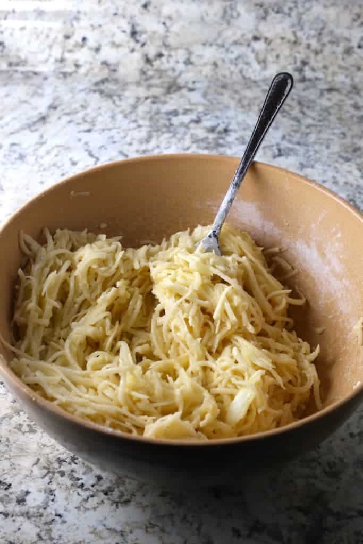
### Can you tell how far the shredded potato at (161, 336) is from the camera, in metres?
About 0.595 metres.

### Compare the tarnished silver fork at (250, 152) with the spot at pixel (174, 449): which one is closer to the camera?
The spot at pixel (174, 449) is closest.

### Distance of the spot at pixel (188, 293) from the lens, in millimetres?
591 millimetres from the camera.

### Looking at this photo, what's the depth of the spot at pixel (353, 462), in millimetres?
Looks like 580 millimetres.

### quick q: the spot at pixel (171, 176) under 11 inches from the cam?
No

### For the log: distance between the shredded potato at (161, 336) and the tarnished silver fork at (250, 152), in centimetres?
My estimate is 14.0 centimetres.

